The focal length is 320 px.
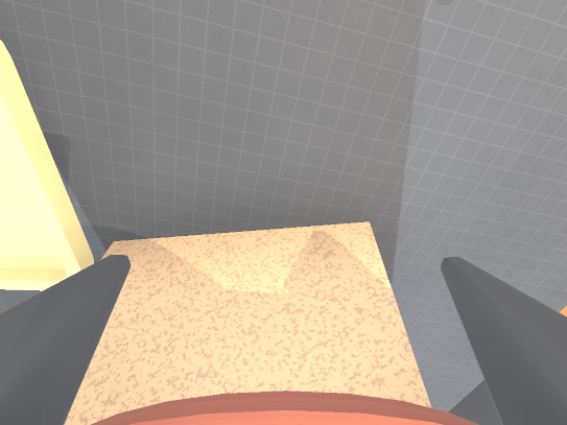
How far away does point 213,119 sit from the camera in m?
0.129

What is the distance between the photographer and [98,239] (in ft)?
0.551

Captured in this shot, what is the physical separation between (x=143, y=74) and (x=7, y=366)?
0.100 meters

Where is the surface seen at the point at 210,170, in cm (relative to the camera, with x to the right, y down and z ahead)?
(-3.3, -1.9, 14.3)

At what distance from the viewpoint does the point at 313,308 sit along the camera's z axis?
0.119 meters

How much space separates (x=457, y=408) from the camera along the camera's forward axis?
1.836 meters

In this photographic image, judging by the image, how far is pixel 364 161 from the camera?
13.8 cm

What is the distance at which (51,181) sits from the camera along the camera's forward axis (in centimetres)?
14.1

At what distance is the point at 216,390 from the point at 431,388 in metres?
0.226

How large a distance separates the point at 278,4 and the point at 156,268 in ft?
0.388

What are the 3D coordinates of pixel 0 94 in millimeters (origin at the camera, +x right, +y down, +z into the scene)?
(-99, -42, 114)

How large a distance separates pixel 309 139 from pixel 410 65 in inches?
1.85

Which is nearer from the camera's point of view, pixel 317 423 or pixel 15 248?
pixel 317 423

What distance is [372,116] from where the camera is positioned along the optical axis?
126 millimetres

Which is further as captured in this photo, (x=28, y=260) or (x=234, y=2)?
(x=28, y=260)

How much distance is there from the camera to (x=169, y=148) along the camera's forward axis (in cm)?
13.7
